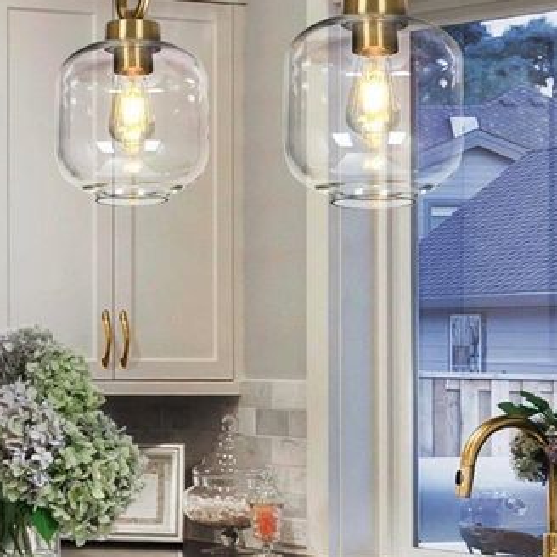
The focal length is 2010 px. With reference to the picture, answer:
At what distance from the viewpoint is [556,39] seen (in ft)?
16.0

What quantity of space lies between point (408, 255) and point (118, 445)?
2.67 meters

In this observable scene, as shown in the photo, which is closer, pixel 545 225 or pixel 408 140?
pixel 408 140

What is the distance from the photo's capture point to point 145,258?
213 inches

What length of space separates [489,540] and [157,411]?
1.26 metres

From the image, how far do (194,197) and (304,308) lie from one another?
1.51 ft

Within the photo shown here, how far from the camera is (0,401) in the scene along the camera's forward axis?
8.42ft

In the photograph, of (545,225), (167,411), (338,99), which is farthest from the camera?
(167,411)

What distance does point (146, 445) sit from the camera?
5.64 m

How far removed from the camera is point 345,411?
17.1 ft

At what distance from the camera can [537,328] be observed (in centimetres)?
491

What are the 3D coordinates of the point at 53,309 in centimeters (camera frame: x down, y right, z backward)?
(8, -59, -529)

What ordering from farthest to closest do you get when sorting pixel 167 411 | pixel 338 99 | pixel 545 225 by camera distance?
1. pixel 167 411
2. pixel 545 225
3. pixel 338 99

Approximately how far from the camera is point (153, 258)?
17.8 feet

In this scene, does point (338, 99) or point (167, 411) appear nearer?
point (338, 99)

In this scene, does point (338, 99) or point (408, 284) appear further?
point (408, 284)

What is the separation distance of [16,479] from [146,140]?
466 millimetres

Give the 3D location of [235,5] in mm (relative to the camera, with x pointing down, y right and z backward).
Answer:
(-750, -119, -5516)

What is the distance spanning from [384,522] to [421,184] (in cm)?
298

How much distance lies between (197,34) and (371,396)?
1.09m

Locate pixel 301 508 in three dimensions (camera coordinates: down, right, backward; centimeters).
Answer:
(60, 6, -528)

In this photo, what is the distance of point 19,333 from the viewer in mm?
2673

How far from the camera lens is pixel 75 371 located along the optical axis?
266 centimetres
